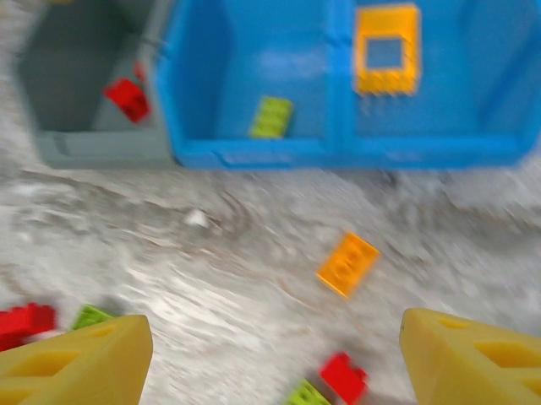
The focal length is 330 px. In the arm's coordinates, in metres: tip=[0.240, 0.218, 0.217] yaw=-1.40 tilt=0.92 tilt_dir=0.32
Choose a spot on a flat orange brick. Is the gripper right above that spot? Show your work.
Flat orange brick: pixel (347, 264)
Going straight down, the gripper lands at: (321, 353)
Offset right in the picture ~ 0.029 m
Offset up in the picture ~ 0.066 m
Picture right, in the arm's axes = (cos(yaw), sin(yaw)) = (cos(-1.40), sin(-1.40)) = (0.170, -0.985)
Picture up, in the arm's axes = (-sin(yaw), cos(yaw)) = (0.985, 0.170)
Move = offset right * picture right + offset up * picture up = 0.029 * (0.170, -0.985) + 0.066 * (0.985, 0.170) = (0.070, -0.017) m
Goal = tip + move = (0.240, 0.218) + (0.070, -0.017) = (0.310, 0.201) m
Length of the move = sqrt(0.070**2 + (-0.017)**2) = 0.072 m
Lined up (within 0.02 m)? 0.072 >= 0.02, so no
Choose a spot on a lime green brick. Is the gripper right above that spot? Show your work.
Lime green brick: pixel (270, 116)
Going straight down, the gripper lands at: (321, 353)
Offset right in the picture ~ -0.033 m
Offset up in the picture ~ 0.228 m
Picture right, in the arm's axes = (cos(yaw), sin(yaw)) = (cos(-1.40), sin(-1.40)) = (0.170, -0.985)
Picture up, in the arm's axes = (-sin(yaw), cos(yaw)) = (0.985, 0.170)
Move = offset right * picture right + offset up * picture up = -0.033 * (0.170, -0.985) + 0.228 * (0.985, 0.170) = (0.219, 0.071) m
Goal = tip + move = (0.240, 0.218) + (0.219, 0.071) = (0.459, 0.289) m
Length of the move = sqrt(0.219**2 + 0.071**2) = 0.230 m
Lined up (within 0.02 m)? 0.230 >= 0.02, so no
